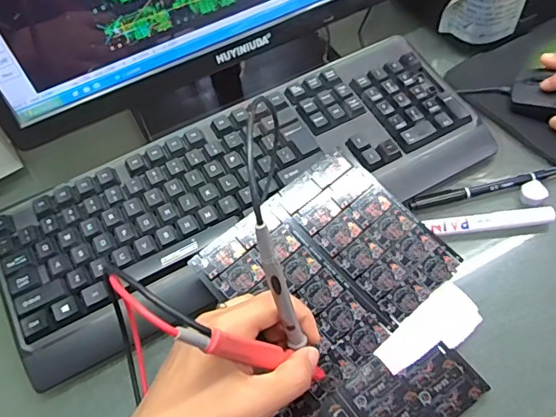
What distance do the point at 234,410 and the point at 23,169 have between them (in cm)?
36.4

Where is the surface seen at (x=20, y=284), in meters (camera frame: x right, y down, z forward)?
(-0.203, 0.060, 0.385)

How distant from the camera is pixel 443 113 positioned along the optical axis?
0.460 m

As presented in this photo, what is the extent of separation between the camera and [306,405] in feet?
1.121

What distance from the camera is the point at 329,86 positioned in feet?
1.574

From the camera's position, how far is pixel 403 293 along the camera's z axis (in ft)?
1.254

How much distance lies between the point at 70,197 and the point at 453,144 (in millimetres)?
348

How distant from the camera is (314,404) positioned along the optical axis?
34.2cm

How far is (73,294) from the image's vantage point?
0.382 meters

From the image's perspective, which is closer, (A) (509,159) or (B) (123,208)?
(B) (123,208)

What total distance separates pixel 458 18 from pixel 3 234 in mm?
490

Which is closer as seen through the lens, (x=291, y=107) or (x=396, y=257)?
(x=396, y=257)

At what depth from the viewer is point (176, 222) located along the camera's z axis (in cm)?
40.9

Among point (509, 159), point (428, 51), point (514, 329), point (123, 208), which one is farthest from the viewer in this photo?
point (428, 51)

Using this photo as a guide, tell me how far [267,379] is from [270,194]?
0.170m

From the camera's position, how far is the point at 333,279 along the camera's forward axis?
0.383 m

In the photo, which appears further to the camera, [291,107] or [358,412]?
[291,107]

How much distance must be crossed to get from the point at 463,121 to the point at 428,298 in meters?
0.179

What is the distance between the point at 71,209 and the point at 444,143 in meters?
0.338

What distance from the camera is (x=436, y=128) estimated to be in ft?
1.492

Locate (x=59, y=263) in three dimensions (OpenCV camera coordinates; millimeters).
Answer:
(-177, 45, 395)

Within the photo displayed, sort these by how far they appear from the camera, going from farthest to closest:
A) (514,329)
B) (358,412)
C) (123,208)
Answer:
1. (123,208)
2. (514,329)
3. (358,412)

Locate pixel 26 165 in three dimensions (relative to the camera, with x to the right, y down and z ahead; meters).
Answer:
(-0.259, -0.044, 0.506)
